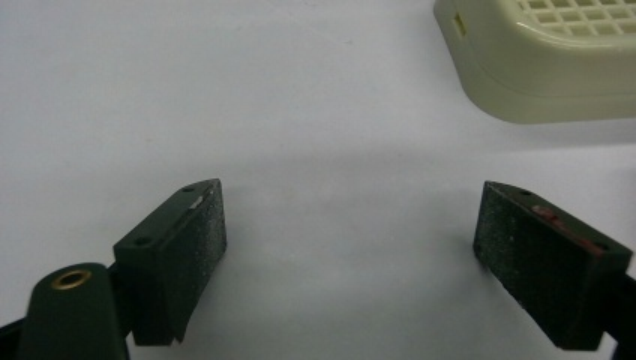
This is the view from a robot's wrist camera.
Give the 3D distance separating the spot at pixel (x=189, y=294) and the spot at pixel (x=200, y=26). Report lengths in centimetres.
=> Roughly 13.0 cm in a straight line.
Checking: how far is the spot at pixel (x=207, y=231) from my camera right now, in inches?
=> Somewhere near 3.1 in.
